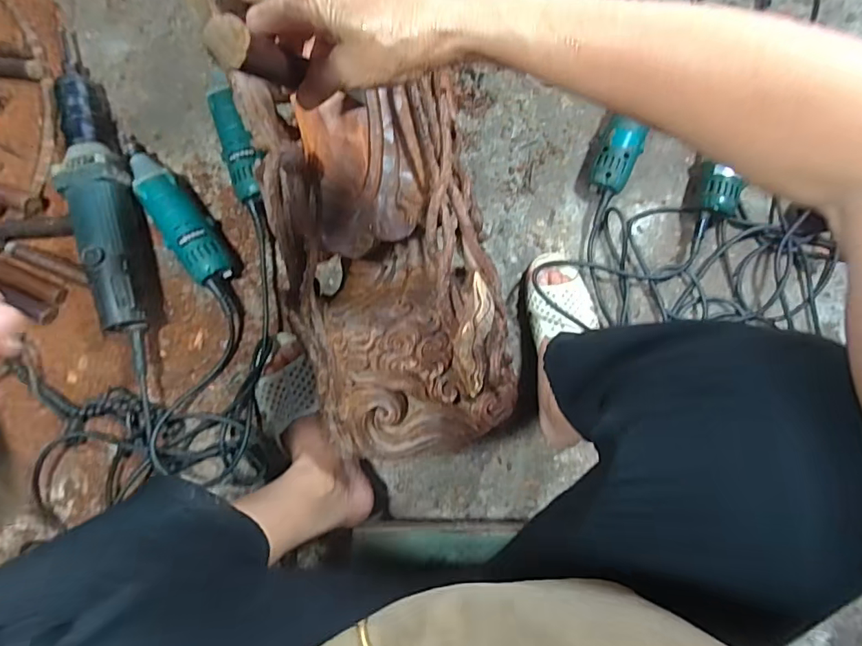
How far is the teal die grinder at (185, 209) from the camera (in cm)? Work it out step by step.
Opposite edges: (131, 151), (229, 280)
Physical size ≈ 20.5 cm
Size in the image = √((229 − 131)² + (280 − 151)²) = 162 px
Focal length ≈ 490 px
Depth = focal length × physical size ÷ size in the image = 490 × 20.5 ÷ 162 = 62.0 cm
